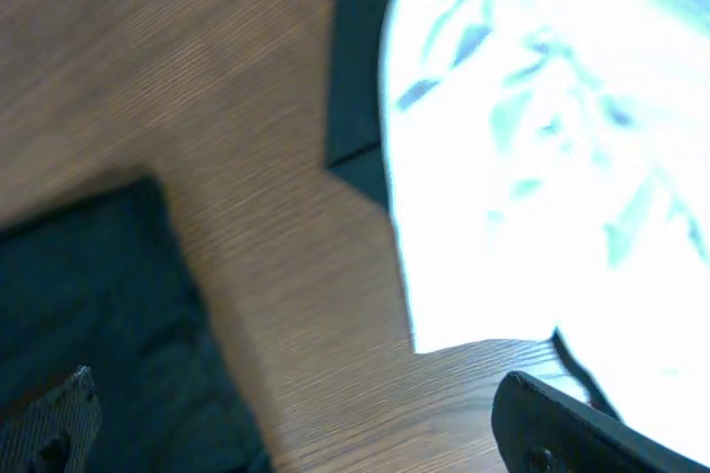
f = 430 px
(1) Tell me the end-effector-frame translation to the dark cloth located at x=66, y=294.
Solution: 6.5 inches to the left, 3.8 inches down, 7.4 inches forward.
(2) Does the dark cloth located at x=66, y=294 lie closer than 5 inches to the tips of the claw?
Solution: No.
